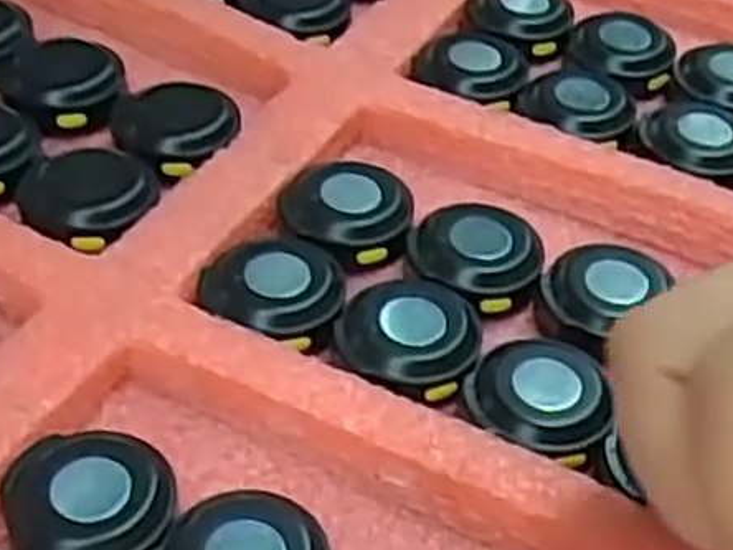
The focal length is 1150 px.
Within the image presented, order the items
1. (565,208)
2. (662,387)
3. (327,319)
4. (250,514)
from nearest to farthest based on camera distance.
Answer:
(662,387), (250,514), (327,319), (565,208)

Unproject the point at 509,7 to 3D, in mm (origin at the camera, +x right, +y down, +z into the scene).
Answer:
(40, -76, 328)

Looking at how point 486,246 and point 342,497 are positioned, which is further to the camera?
point 486,246

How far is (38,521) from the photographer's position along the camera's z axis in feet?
0.655

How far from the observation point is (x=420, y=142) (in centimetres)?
29.2

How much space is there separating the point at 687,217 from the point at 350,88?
9.0cm

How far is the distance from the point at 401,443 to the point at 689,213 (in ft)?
0.326

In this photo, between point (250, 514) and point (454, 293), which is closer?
point (250, 514)

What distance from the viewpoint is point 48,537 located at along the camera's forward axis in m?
0.198

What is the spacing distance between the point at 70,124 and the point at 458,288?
108 mm

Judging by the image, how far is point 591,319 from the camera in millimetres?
244

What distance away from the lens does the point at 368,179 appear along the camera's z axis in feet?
0.886

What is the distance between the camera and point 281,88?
29.8 centimetres

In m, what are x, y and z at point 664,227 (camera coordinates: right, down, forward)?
(0.071, -0.011, 0.271)

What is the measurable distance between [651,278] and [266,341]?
0.086m

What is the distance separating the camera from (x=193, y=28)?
31.0 cm

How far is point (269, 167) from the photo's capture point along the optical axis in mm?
271

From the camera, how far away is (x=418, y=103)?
0.292 meters

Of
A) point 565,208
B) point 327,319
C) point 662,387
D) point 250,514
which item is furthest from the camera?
point 565,208

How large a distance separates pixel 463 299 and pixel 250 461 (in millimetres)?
58

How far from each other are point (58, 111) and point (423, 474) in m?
0.136

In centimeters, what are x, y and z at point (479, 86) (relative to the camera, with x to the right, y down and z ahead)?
(2.9, -4.9, 30.1)

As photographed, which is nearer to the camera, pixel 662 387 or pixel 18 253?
pixel 662 387
